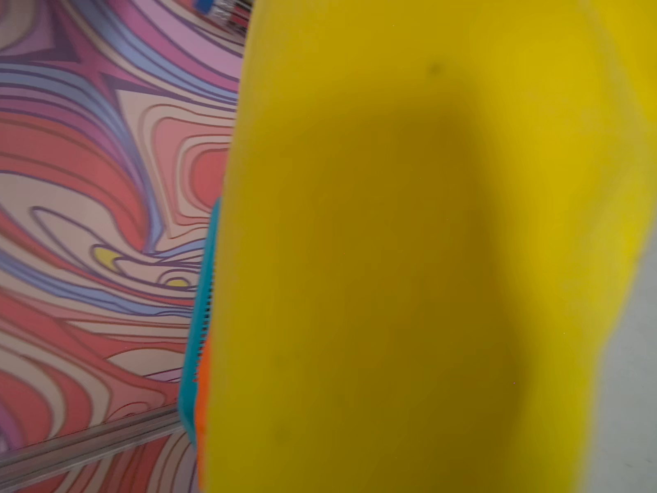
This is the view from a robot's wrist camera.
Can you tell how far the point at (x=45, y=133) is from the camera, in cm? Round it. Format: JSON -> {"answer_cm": 31}
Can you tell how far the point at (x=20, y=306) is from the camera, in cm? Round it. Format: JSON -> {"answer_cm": 36}
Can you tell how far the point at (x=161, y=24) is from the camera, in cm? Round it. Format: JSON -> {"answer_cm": 32}
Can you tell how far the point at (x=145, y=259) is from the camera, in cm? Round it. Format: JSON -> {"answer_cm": 42}
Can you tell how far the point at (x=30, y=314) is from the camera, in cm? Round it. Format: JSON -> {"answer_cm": 37}
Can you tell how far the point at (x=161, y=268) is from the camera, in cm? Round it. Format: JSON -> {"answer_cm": 44}
